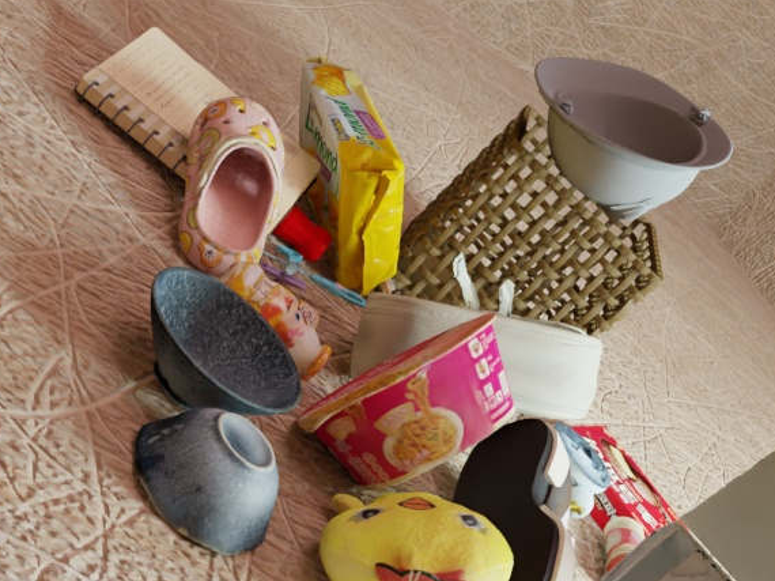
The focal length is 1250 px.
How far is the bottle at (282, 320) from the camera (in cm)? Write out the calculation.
Opposite edges: (241, 264), (324, 366)
Real span across the view ~ 10.7 cm
Span in pixels = sqrt((324 - 241)**2 + (366 - 264)**2) = 132 px
Distance = focal length * real span / span in pixels = 1250 * 10.7 / 132 = 101.3 cm
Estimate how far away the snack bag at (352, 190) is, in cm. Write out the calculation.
Opposite edges: (323, 58), (370, 291)
Real span across the view ~ 24.7 cm
Span in pixels = sqrt((370 - 323)**2 + (291 - 58)**2) = 238 px
Distance = focal length * real span / span in pixels = 1250 * 24.7 / 238 = 129.7 cm
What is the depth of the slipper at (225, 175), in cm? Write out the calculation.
Opposite edges: (242, 97), (222, 277)
Real span across the view ~ 16.0 cm
Span in pixels = sqrt((242 - 222)**2 + (277 - 97)**2) = 181 px
Distance = focal length * real span / span in pixels = 1250 * 16.0 / 181 = 110.5 cm
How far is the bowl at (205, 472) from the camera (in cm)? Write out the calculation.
Opposite edges: (213, 408), (214, 552)
Real span across the view ~ 9.5 cm
Span in pixels = sqrt((214 - 213)**2 + (552 - 408)**2) = 144 px
Distance = focal length * real span / span in pixels = 1250 * 9.5 / 144 = 82.5 cm
